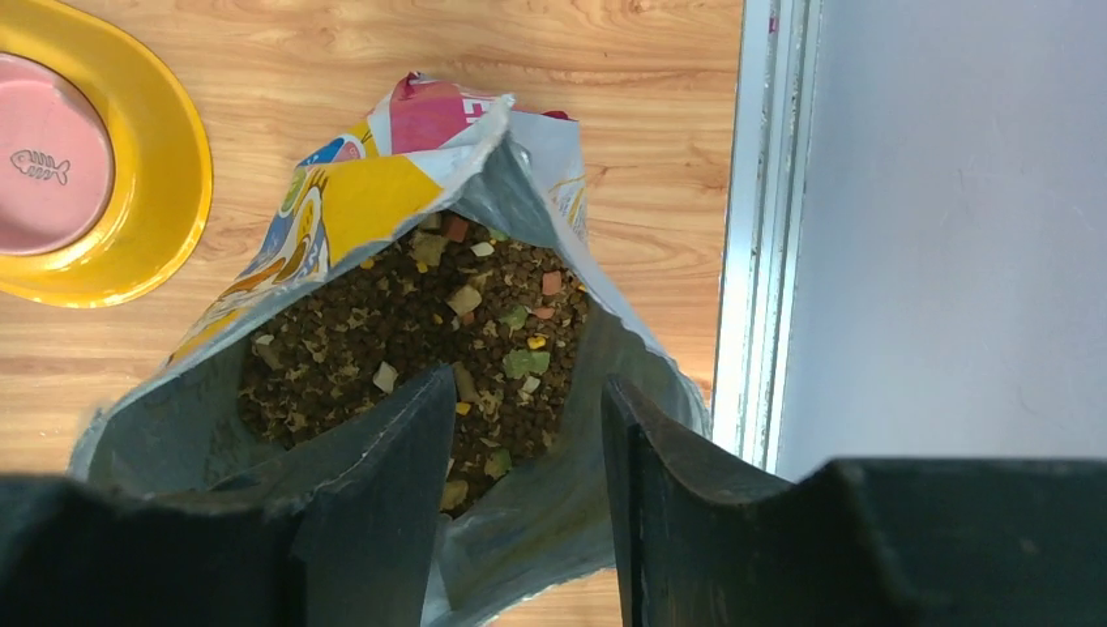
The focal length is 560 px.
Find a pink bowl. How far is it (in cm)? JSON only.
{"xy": [55, 146], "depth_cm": 39.0}
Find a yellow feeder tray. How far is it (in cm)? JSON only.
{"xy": [128, 254], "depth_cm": 39.7}
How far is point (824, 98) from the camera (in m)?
0.465
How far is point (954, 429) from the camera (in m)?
0.335
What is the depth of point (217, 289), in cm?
43.2
